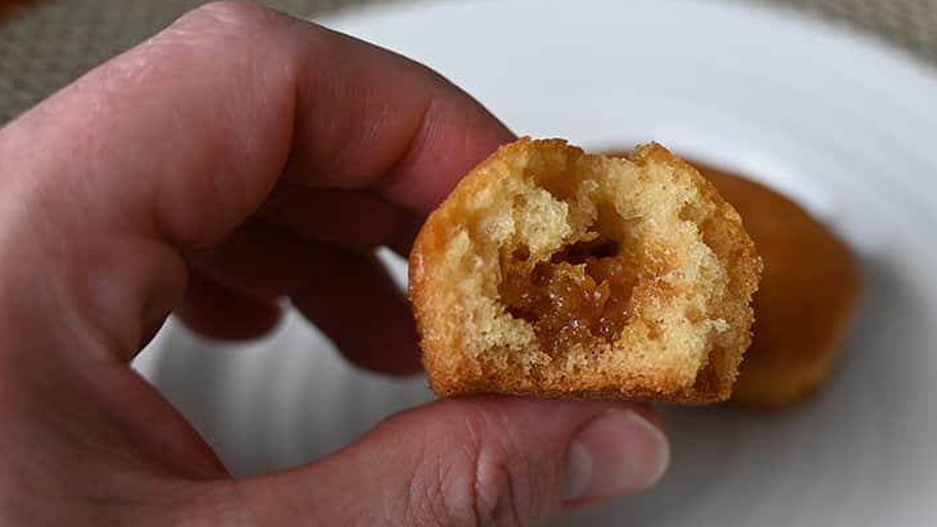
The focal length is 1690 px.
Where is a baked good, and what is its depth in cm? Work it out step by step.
Pixel: (584, 278)
Endpoints: (411, 272), (755, 283)
Span in the image = sqrt((755 - 411)^2 + (283 - 272)^2) = 344 px
Actual span ≈ 4.4 cm
Distance = focal length * actual span / span in the image = 1690 * 4.4 / 344 = 21.6 cm
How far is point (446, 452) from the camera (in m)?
0.21
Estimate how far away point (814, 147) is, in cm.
31.3
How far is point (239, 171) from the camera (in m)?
0.22
